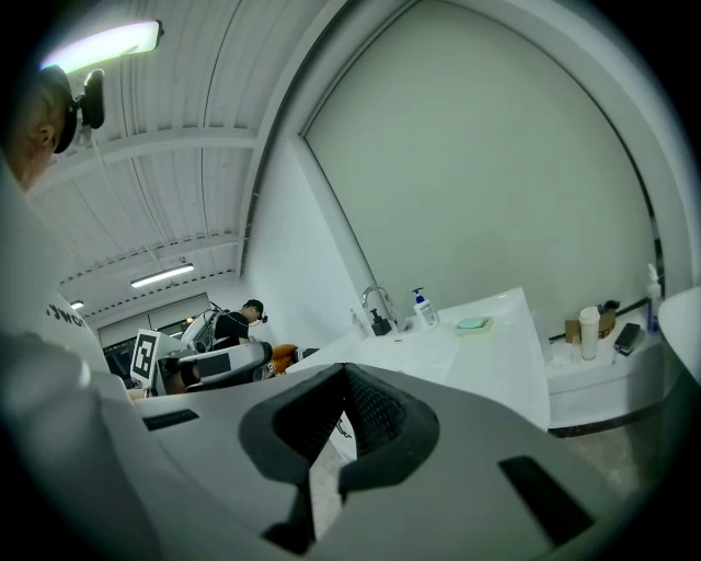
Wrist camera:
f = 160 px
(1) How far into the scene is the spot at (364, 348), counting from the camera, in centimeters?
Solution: 78.7
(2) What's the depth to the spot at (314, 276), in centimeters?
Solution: 127.9
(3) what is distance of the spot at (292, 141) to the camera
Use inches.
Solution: 42.7
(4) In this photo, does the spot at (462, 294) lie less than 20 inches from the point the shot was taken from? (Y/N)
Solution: N.
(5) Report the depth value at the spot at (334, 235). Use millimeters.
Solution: 1017
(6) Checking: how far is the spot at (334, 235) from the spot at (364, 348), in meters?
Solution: 0.690
